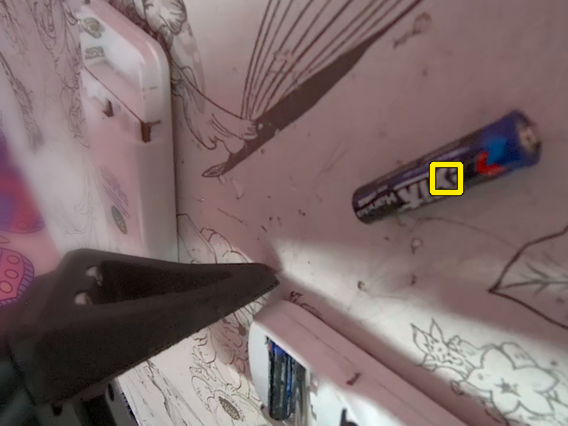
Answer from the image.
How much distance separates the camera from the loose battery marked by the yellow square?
3.2 inches

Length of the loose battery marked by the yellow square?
1.7 inches

